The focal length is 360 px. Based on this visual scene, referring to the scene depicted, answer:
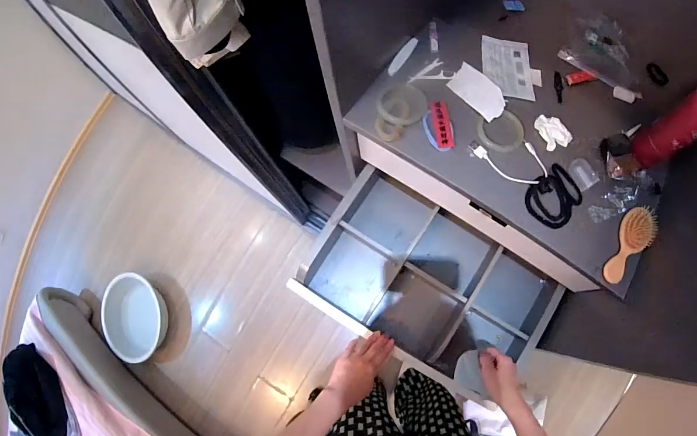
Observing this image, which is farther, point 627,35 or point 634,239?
point 627,35

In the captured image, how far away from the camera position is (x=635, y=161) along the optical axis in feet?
1.36

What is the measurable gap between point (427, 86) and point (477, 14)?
196 millimetres

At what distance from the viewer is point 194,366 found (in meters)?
1.42

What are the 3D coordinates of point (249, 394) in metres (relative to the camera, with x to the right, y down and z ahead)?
(-0.447, 0.718, 1.355)

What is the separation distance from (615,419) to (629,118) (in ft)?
4.03

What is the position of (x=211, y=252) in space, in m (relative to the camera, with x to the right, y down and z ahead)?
(-0.604, 0.138, 1.498)

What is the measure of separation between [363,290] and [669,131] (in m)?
0.62

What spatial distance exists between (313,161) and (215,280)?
775mm

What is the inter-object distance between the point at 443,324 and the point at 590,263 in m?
0.34

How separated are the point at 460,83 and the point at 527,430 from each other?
1.725ft

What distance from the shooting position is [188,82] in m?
0.56

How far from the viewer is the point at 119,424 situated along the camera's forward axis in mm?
1016

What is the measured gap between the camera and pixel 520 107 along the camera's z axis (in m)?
0.47

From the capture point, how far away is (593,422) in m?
1.09

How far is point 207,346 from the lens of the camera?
56.36 inches

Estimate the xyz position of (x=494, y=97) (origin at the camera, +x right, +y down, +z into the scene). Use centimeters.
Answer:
(20.5, -18.0, 47.6)

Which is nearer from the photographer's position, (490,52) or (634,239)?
(634,239)

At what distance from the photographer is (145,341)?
1.36 meters

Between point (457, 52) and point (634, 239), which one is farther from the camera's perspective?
point (457, 52)

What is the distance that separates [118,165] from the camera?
1.60 m
